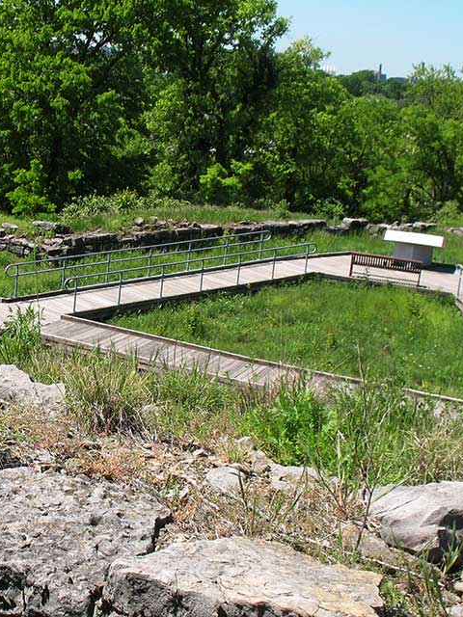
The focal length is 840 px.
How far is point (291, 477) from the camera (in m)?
6.031
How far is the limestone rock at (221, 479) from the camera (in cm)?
589.8
